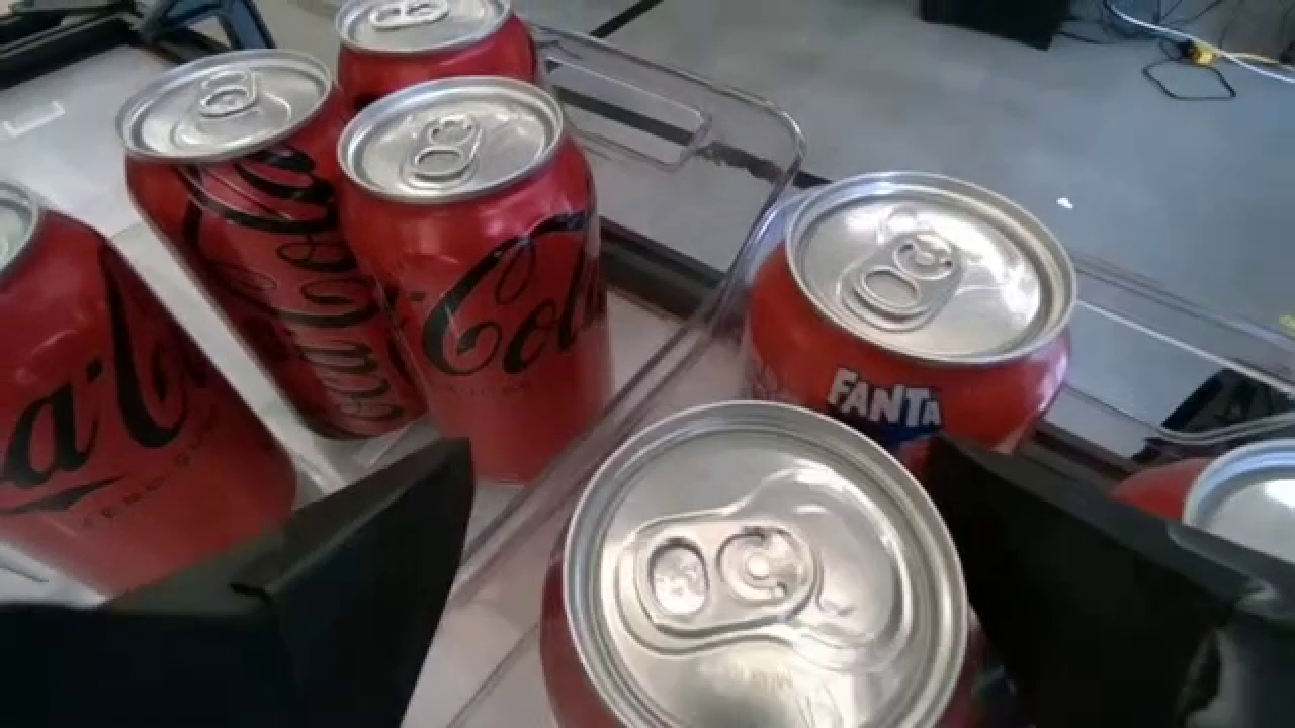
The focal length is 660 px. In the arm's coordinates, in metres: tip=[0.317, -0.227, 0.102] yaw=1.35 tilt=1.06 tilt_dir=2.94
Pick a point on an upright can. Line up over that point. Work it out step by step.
Upright can: at (606, 605)
Spot straight below the gripper: (707, 472)
Offset right in the picture ≈ -0.016 m
Offset up in the picture ≈ -0.023 m
Picture right, in the arm's axes = (cos(yaw), sin(yaw)) = (cos(1.35), sin(1.35)) = (0.219, 0.976)
Picture up, in the arm's axes = (-sin(yaw), cos(yaw)) = (-0.976, 0.219)
Move = offset right · picture right + offset up · picture up = -0.016 · (0.219, 0.976) + (-0.023) · (-0.976, 0.219) = (0.019, -0.021) m
New position = tip + move = (0.317, -0.227) + (0.019, -0.021) = (0.336, -0.248) m
Distance to move = √(0.019² + (-0.021)²) = 0.028 m
Lined up already (within 0.02 m)? 0.028 ≥ 0.02, so no
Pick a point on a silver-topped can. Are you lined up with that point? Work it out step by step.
Silver-topped can: at (759, 557)
Spot straight below the gripper: (707, 472)
Offset right in the picture ≈ 0.006 m
Offset up in the picture ≈ -0.015 m
Picture right, in the arm's axes = (cos(yaw), sin(yaw)) = (cos(1.35), sin(1.35)) = (0.219, 0.976)
Picture up, in the arm's axes = (-sin(yaw), cos(yaw)) = (-0.976, 0.219)
Move = offset right · picture right + offset up · picture up = 0.006 · (0.219, 0.976) + (-0.015) · (-0.976, 0.219) = (0.016, 0.003) m
New position = tip + move = (0.317, -0.227) + (0.016, 0.003) = (0.333, -0.224) m
Distance to move = √(0.016² + 0.003²) = 0.016 m
Lined up (within 0.02 m)? 0.016 < 0.02, so yes
